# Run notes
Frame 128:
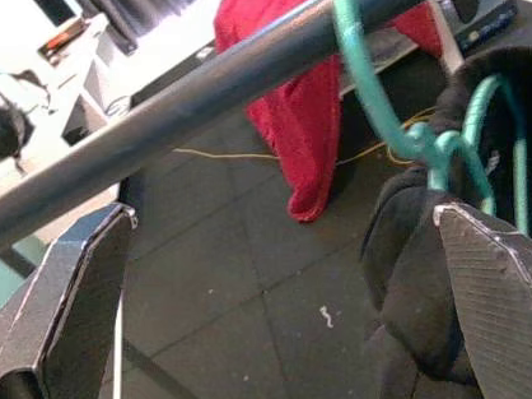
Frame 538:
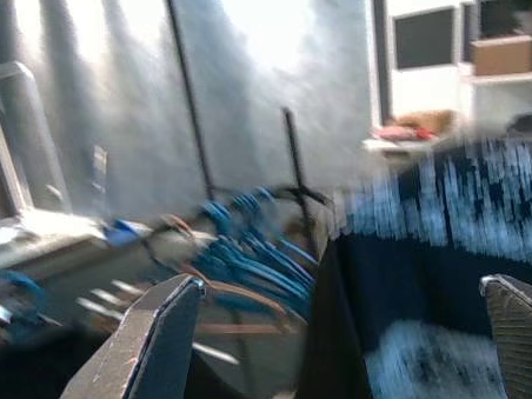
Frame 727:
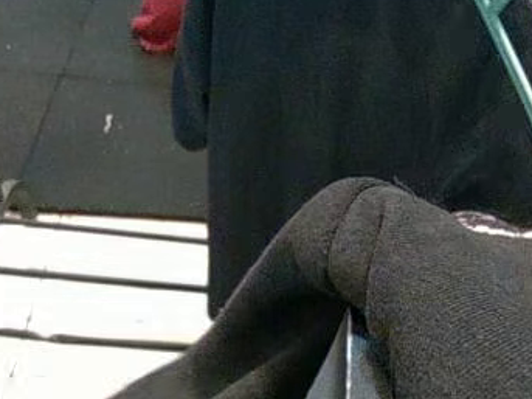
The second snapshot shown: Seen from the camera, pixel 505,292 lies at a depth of 10.0 centimetres.
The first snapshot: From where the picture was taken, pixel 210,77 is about 15.1 centimetres away.
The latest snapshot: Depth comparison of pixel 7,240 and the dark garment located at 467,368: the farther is pixel 7,240.
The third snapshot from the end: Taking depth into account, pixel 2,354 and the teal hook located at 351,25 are 11.1 centimetres apart.
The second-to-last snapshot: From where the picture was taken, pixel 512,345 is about 9.4 centimetres away.
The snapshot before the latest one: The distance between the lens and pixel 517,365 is 9.2 centimetres.
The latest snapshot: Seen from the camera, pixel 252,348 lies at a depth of 11.8 centimetres.
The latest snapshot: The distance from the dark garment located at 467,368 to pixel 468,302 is 1.0 centimetres.
